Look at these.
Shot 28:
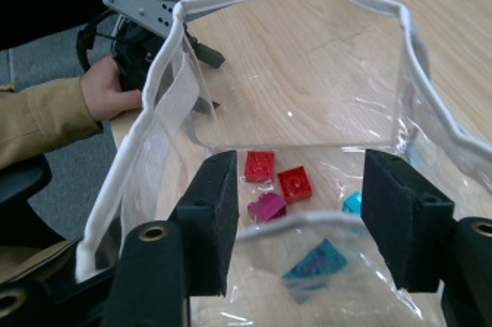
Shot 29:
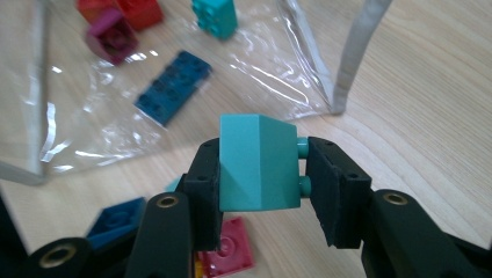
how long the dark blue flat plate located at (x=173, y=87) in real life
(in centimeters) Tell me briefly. My estimate is 6.1 centimetres.
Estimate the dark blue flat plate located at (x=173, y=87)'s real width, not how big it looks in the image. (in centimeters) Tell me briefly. I'd estimate 3.1 centimetres.
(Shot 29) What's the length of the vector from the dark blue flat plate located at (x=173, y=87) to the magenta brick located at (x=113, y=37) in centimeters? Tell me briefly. ~6.7 centimetres
